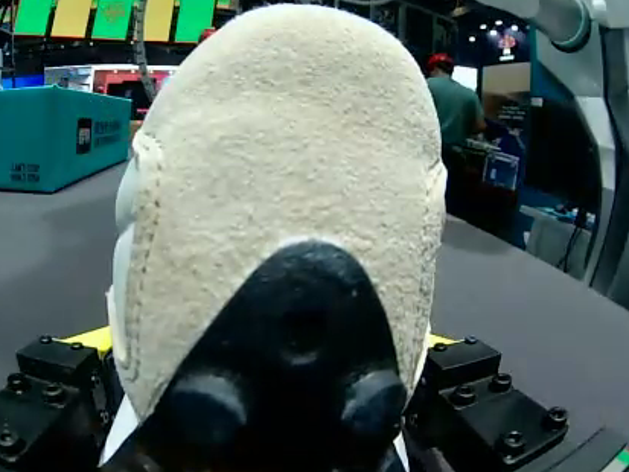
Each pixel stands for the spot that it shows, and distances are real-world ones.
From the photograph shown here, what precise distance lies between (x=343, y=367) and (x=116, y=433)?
65 mm

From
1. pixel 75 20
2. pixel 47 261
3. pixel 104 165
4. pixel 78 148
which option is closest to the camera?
pixel 47 261

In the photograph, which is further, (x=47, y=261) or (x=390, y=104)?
(x=47, y=261)

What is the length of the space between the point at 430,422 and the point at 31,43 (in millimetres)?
6163

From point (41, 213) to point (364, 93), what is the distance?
33.9 cm

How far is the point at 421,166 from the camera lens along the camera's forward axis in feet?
0.21

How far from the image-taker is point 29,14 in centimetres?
254.7

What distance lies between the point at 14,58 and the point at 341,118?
6.15 meters

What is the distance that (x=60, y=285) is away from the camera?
147 millimetres

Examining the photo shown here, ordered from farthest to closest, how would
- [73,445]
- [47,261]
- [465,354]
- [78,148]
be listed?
1. [78,148]
2. [47,261]
3. [465,354]
4. [73,445]

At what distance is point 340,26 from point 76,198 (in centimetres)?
38.6

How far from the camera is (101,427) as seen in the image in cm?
6.2

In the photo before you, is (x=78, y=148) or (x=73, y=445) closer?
(x=73, y=445)

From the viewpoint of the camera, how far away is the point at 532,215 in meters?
1.02

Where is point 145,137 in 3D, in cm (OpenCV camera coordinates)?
(-3.3, -1.9, 5.5)

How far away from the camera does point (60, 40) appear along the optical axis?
3.20 meters

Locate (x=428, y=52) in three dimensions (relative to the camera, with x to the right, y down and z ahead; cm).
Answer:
(102.7, -152.1, 230.8)

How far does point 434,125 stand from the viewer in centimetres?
6.8

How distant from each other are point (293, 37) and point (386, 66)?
0.02 metres

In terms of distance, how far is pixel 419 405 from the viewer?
7.7cm

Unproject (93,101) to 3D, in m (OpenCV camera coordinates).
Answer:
(-0.345, -0.211, 0.389)

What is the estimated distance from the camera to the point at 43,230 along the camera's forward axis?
209mm

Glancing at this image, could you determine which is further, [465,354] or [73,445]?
[465,354]
